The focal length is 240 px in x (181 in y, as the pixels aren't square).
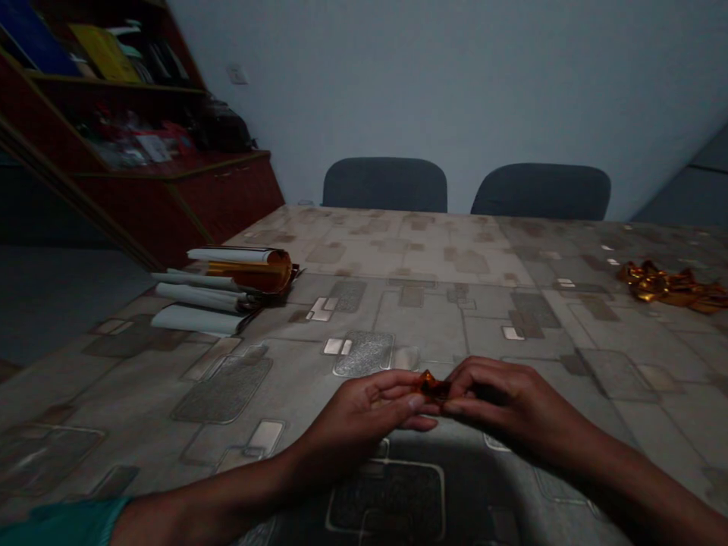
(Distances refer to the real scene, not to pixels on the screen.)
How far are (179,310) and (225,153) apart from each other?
5.594 feet

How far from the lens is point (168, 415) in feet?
0.894

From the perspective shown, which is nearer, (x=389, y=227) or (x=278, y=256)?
(x=278, y=256)

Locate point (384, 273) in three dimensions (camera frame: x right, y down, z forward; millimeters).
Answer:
(40, 0, 447)

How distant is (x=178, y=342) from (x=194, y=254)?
176mm

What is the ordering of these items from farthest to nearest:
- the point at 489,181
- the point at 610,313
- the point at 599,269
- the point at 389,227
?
the point at 489,181
the point at 389,227
the point at 599,269
the point at 610,313

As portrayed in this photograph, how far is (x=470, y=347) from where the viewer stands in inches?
11.64

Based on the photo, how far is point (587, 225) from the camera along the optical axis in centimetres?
58.8

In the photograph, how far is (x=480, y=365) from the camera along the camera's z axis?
204mm

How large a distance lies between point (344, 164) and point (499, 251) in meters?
0.568

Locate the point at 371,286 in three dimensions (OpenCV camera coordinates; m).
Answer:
(0.015, 0.031, 0.418)

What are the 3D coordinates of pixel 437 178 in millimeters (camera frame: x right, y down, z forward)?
(226, -385, 697)

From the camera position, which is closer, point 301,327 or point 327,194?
point 301,327

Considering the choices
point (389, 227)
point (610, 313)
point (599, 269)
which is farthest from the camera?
point (389, 227)

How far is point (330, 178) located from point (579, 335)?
0.803 metres

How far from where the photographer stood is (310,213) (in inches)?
28.65

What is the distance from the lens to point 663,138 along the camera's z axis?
1.139 meters

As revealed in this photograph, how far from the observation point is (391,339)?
1.052 ft

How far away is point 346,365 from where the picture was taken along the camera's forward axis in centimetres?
29.5

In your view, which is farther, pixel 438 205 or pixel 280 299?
pixel 438 205

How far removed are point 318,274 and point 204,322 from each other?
18.3cm

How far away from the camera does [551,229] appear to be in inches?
22.73

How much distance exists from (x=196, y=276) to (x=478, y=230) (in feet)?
1.919
